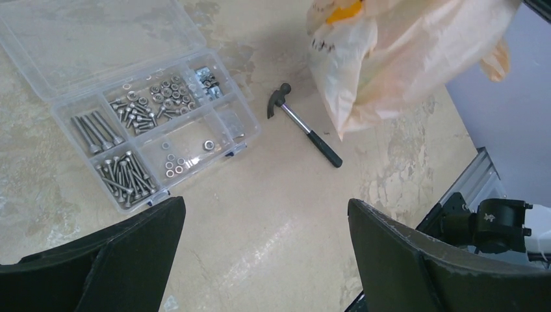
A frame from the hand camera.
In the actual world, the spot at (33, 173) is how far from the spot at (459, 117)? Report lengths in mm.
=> 850
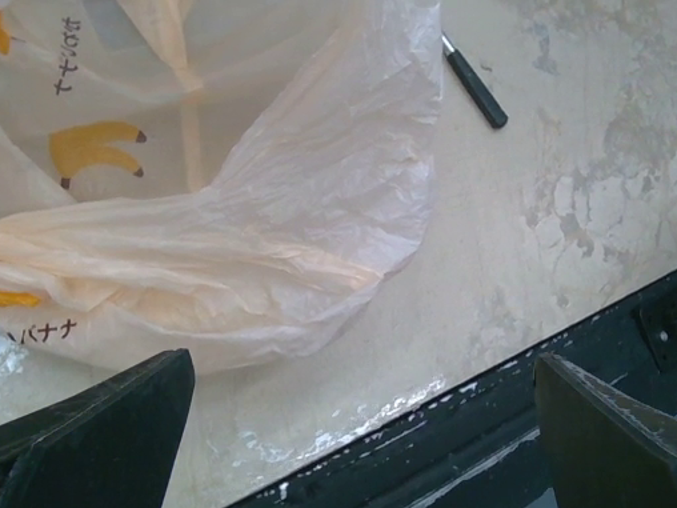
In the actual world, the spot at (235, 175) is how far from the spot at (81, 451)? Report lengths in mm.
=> 228
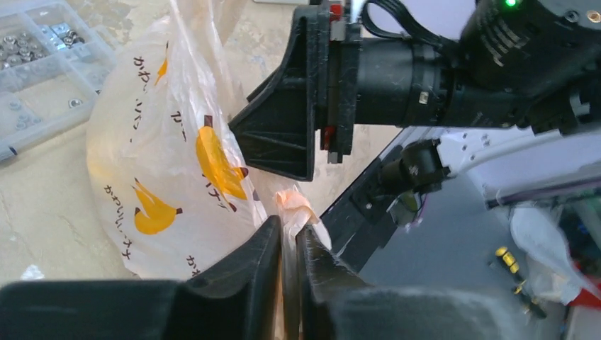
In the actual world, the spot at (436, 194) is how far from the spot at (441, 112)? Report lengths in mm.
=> 544
